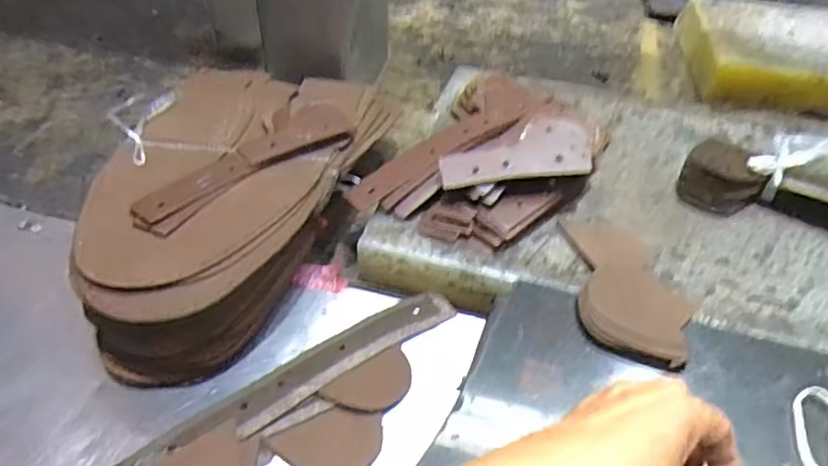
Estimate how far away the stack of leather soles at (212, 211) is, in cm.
48.8
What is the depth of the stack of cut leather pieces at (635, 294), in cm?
41.6
